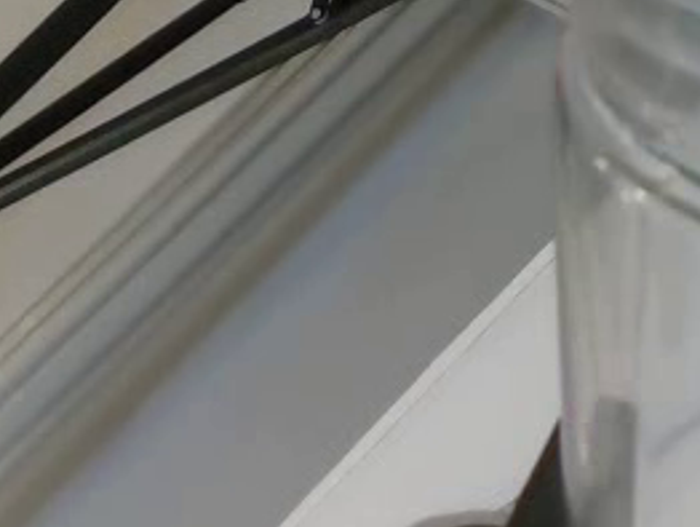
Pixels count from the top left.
**Question:** Next, the distance between the spot at (281, 298) and the spot at (471, 250). Report lengths in cm.
**Answer:** 16.3

**Question:** Next, the distance between the spot at (191, 148) and the spot at (228, 102). Report lengths in cm.
**Answer:** 5.3

**Question:** Next, the distance between the spot at (89, 196) and the spot at (161, 218). Report lengths in cm.
**Answer:** 23.8

**Question:** How far does the spot at (471, 250) lie from the point of view of this shot in cm?
**Answer:** 98.3

